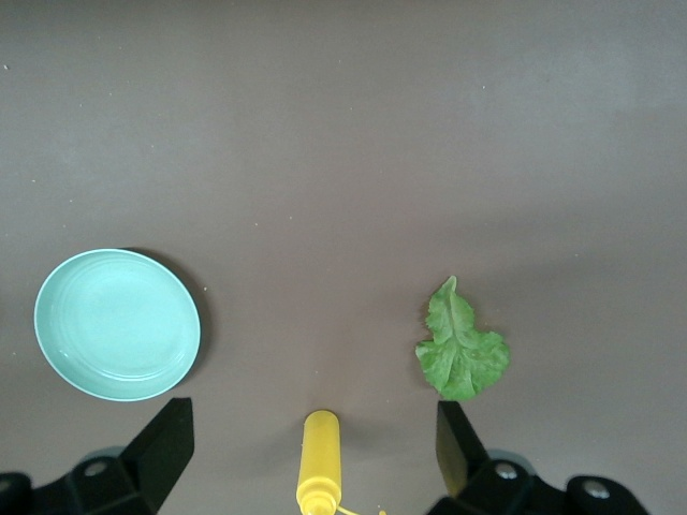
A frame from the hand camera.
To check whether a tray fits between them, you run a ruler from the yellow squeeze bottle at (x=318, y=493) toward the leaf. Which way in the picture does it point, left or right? Right.
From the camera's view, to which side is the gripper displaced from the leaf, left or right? Left.
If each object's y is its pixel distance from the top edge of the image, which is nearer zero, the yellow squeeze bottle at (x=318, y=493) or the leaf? The leaf.
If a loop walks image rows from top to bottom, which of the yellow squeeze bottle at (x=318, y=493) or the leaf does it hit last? The yellow squeeze bottle.
